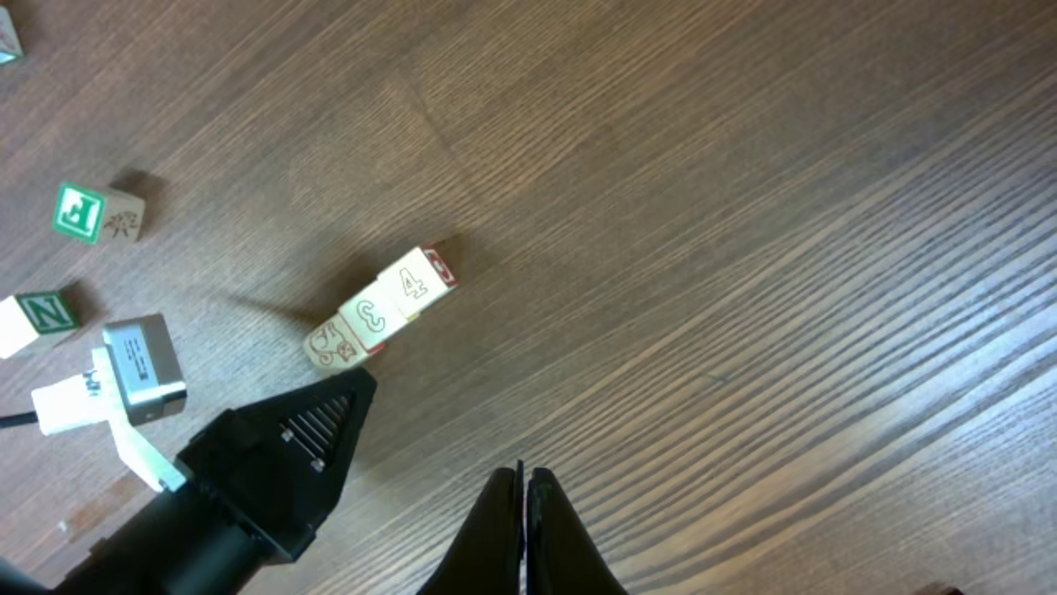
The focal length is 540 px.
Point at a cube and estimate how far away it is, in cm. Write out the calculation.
Pixel: (96, 214)
Edges: (93, 244), (103, 190)
Apparent size = sqrt((103 - 93)**2 + (244 - 190)**2) = 55 px
Real size ~ 3.2 cm
Distance from the camera = focal length * real size / apparent size = 540 * 3.2 / 55 = 31.4 cm
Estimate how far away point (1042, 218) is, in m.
0.292
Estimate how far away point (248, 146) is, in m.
0.329
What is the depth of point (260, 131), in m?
0.327
